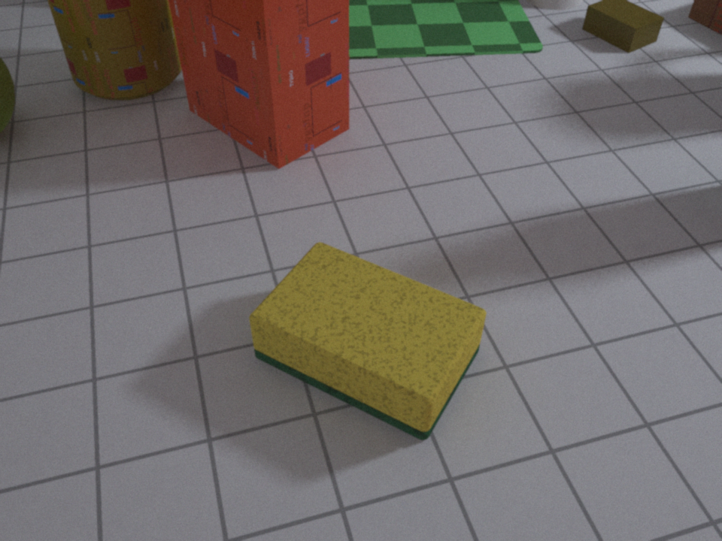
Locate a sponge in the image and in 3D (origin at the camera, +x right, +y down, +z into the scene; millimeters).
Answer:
(368, 337), at (3, 30, 308)

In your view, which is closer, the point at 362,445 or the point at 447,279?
the point at 362,445

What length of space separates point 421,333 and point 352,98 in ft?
0.810

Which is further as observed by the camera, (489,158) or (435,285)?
(489,158)

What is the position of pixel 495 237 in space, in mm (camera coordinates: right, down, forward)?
(77, -19, 401)

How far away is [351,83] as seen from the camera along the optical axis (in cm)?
51.8

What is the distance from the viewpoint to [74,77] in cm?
49.4

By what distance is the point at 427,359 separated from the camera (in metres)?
0.300

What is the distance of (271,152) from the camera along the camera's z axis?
43.8 centimetres

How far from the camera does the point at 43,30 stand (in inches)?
22.49

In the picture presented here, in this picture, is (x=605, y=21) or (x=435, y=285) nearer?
(x=435, y=285)

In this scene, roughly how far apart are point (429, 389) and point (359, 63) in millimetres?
326

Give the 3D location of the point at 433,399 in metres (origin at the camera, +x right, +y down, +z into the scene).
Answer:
(0.030, 0.053, 0.288)

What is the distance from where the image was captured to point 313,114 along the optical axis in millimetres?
440

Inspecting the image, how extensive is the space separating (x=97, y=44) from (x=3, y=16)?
190mm

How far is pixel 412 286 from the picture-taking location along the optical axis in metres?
0.330

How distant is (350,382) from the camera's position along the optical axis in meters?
0.306

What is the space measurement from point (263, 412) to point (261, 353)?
30 millimetres
